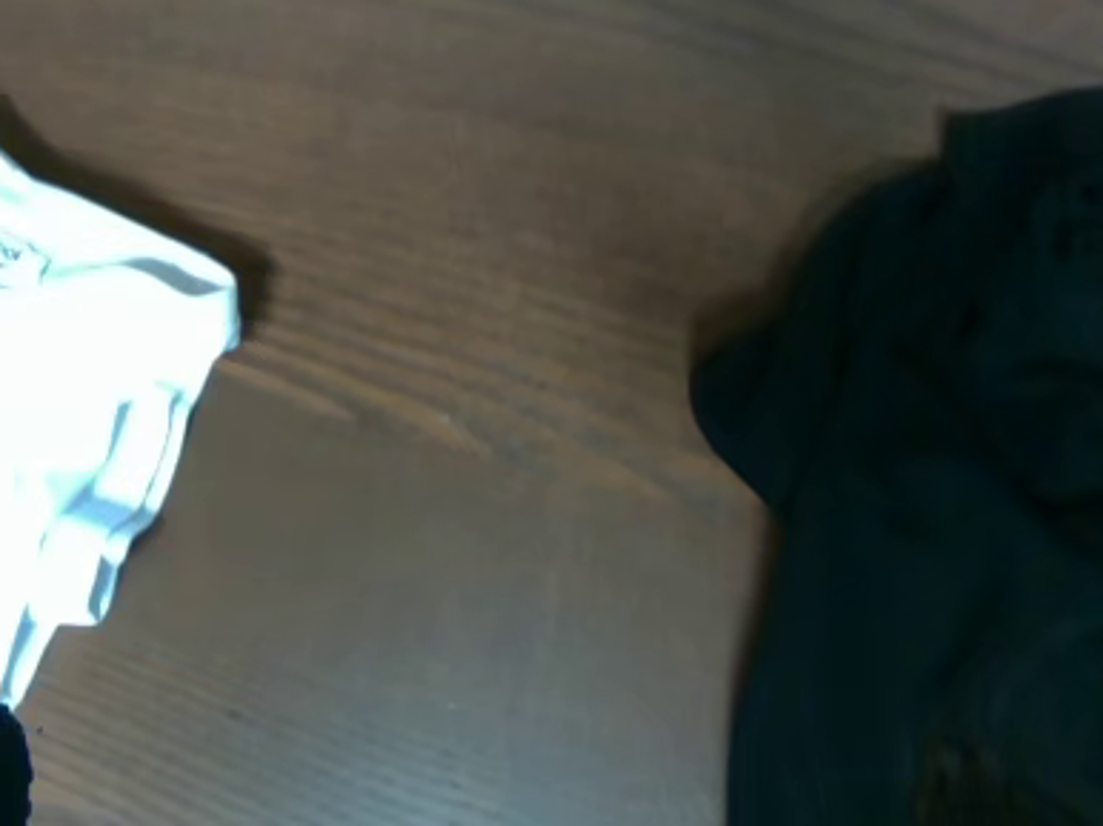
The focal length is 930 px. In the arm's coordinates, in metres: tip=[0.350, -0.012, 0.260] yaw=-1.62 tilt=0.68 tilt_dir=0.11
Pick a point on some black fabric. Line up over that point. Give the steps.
Black fabric: pixel (1035, 413)
Spot straight below the gripper: (543, 665)
Offset right in the picture: about 0.184 m
Offset up in the picture: about 0.092 m
Picture right, in the arm's axes = (cos(yaw), sin(yaw)) = (cos(-1.62), sin(-1.62)) = (-0.049, -0.999)
Picture up, in the arm's axes = (-sin(yaw), cos(yaw)) = (0.999, -0.049)
Move = offset right * picture right + offset up * picture up = 0.184 * (-0.049, -0.999) + 0.092 * (0.999, -0.049) = (0.083, -0.188) m
New position = tip + move = (0.350, -0.012) + (0.083, -0.188) = (0.433, -0.200) m
Length of the move = sqrt(0.083^2 + (-0.188)^2) = 0.206 m
Lined up to begin with (within 0.02 m)? 0.206 >= 0.02, so no
